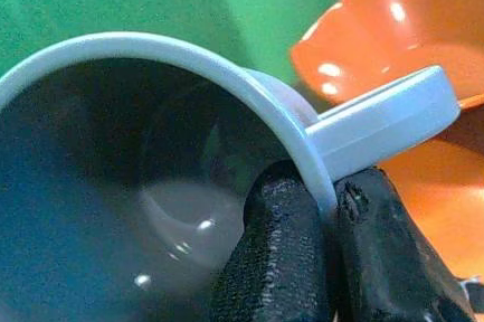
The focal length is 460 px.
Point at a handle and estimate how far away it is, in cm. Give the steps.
Position in the image: (389, 117)
Edge pixels: (371, 92), (398, 152)
Apparent size = √((398 − 371)² + (152 − 92)²) = 66 px
Actual size ≈ 1.3 cm
Distance from the camera = focal length × actual size ÷ apparent size = 460 × 1.3 ÷ 66 = 9.1 cm
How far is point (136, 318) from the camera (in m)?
0.119
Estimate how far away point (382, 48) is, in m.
0.393
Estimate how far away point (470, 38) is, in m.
0.386
